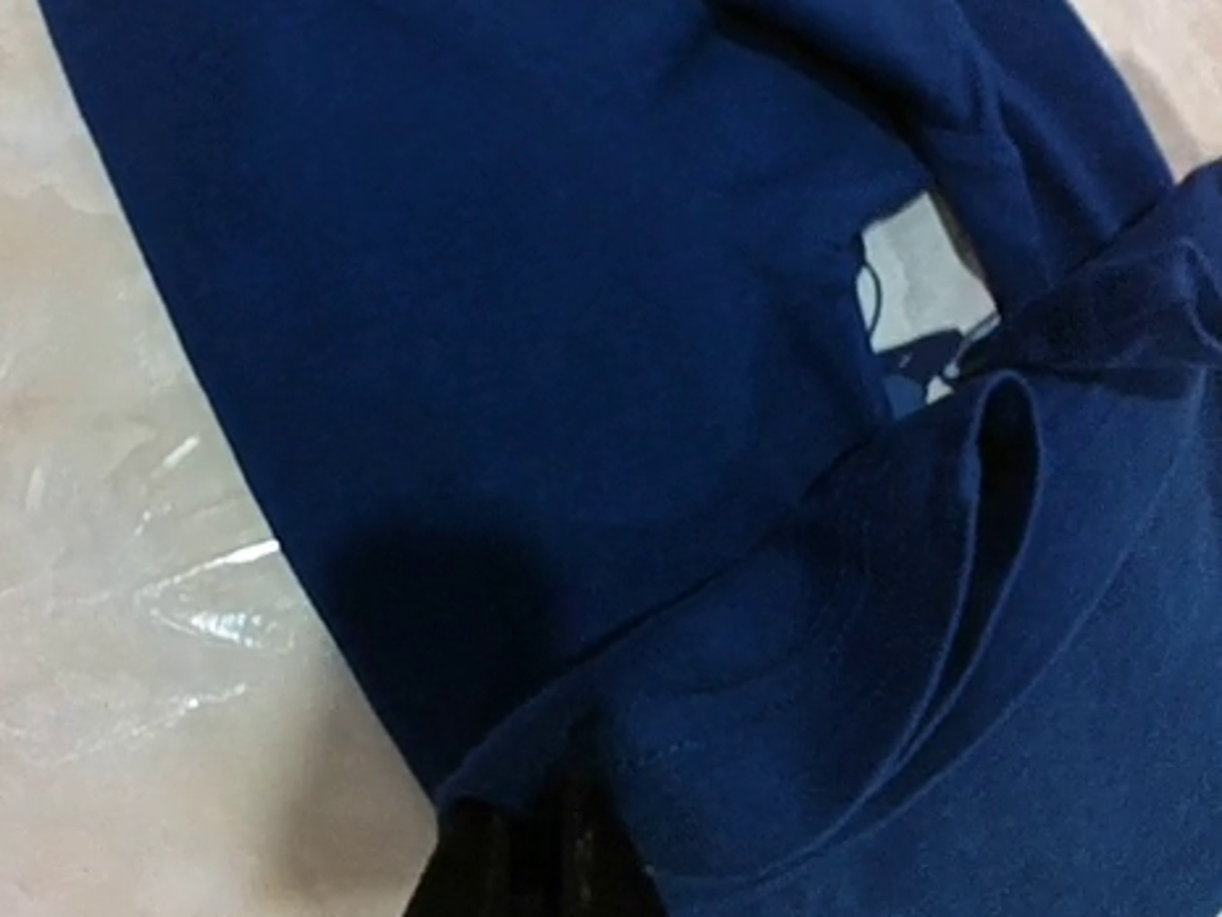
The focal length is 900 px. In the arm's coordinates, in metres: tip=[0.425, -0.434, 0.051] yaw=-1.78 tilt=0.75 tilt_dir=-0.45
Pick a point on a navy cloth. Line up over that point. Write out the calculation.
Navy cloth: pixel (513, 67)
Where the gripper would land: (535, 817)
Error right in the picture ~ 0.004 m
Error up in the picture ~ 0.124 m
Picture right, in the arm's axes = (cos(yaw), sin(yaw)) = (cos(-1.78), sin(-1.78)) = (-0.208, -0.978)
Picture up, in the arm's axes = (-sin(yaw), cos(yaw)) = (0.978, -0.208)
Move = error right * picture right + error up * picture up = 0.004 * (-0.208, -0.978) + 0.124 * (0.978, -0.208) = (0.120, -0.030) m
Target = tip + move = (0.425, -0.434) + (0.120, -0.030) = (0.545, -0.464) m
Distance to move = sqrt(0.120**2 + (-0.030)**2) = 0.124 m
Lined up before moving (within 0.02 m)? 0.124 >= 0.02, so no
